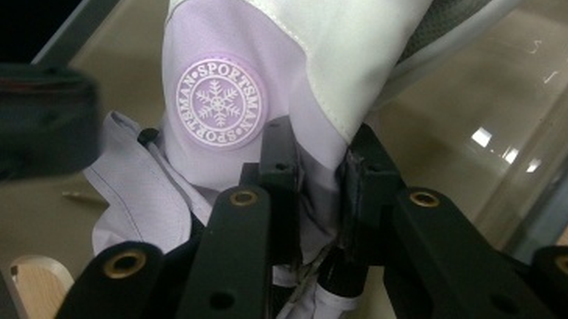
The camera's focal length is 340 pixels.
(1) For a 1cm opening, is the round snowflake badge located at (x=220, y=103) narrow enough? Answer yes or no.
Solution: no
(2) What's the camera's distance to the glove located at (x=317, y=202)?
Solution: roughly 8.8cm
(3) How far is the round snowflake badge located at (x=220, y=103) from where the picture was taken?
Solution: roughly 8.8cm
